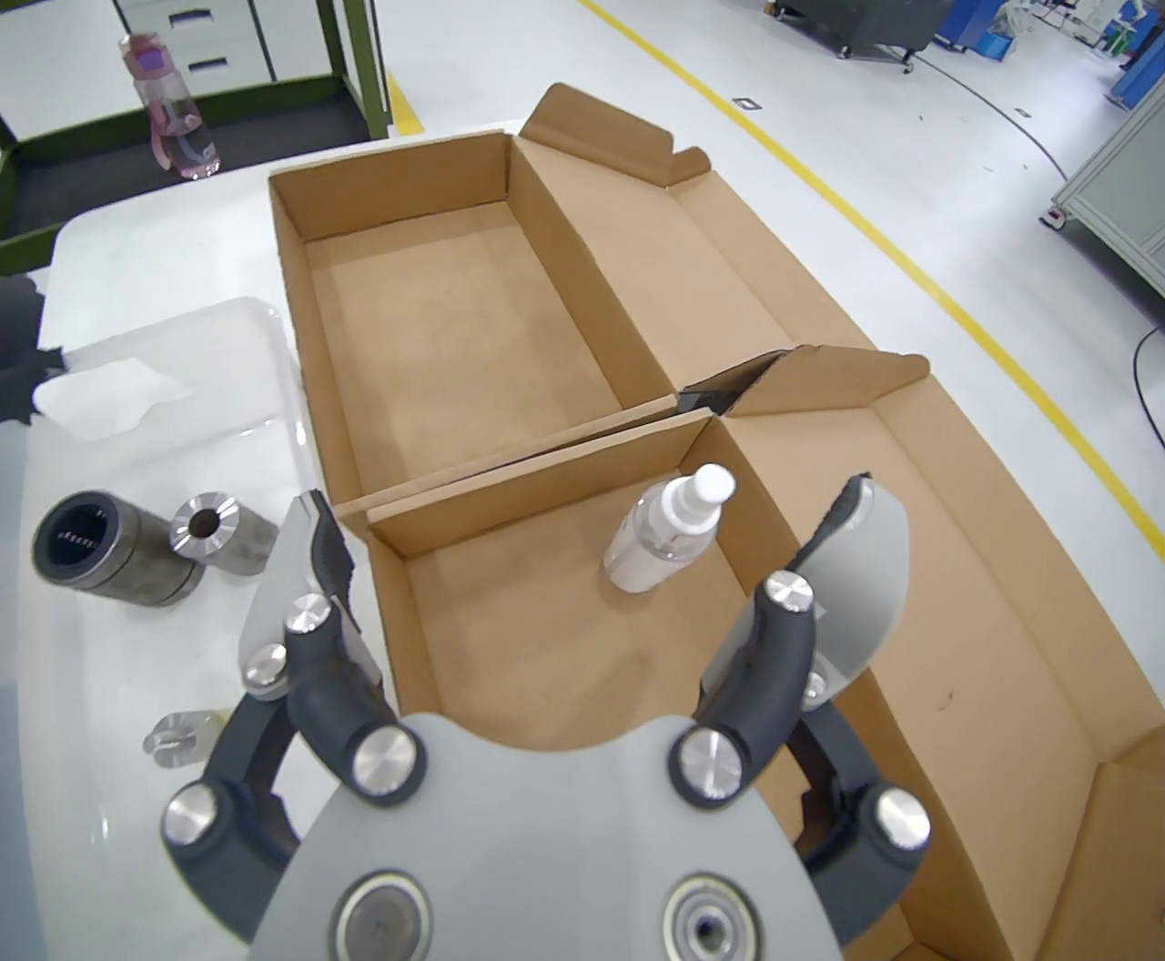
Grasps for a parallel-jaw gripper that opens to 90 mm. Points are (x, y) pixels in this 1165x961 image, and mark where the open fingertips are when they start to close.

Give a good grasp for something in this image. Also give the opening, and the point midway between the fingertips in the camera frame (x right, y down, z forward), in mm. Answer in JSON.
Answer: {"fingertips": [[677, 579], [682, 450]], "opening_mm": 61, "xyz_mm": [48, 21, 191]}

